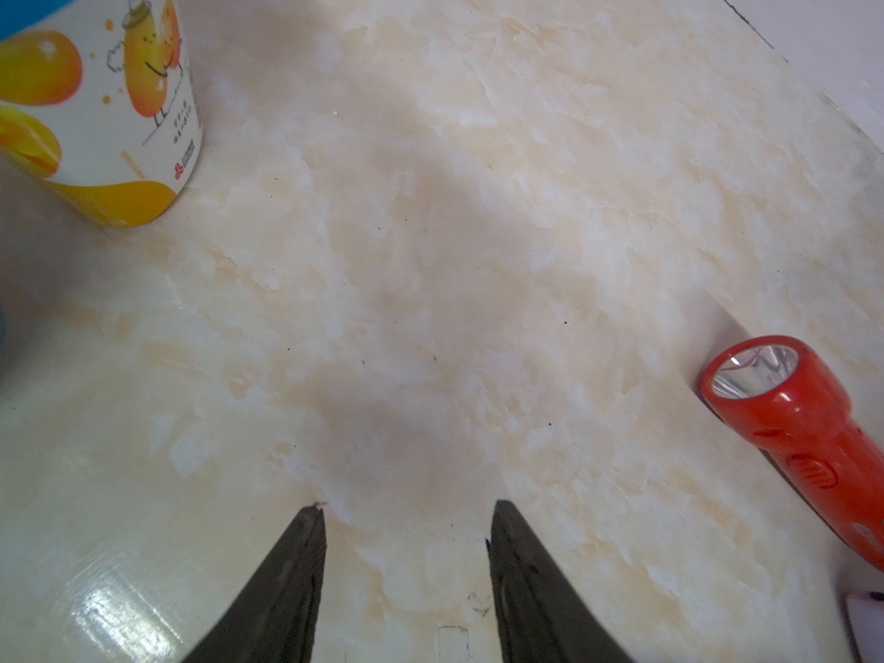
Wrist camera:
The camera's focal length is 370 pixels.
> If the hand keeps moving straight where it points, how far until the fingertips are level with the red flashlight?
66mm
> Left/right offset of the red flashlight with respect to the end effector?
157mm to the right
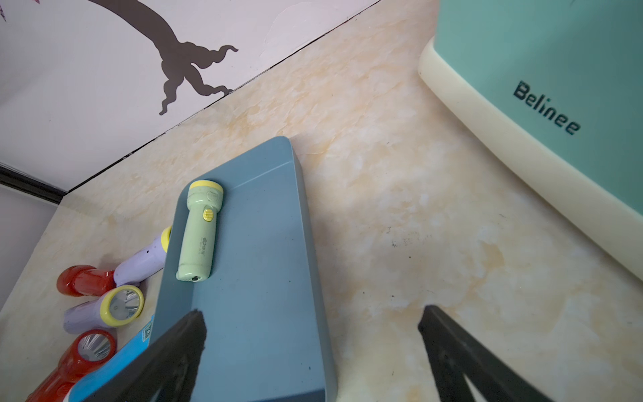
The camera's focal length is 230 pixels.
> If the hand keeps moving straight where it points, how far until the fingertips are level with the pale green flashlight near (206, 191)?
214mm
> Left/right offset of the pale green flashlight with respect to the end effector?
150mm to the left
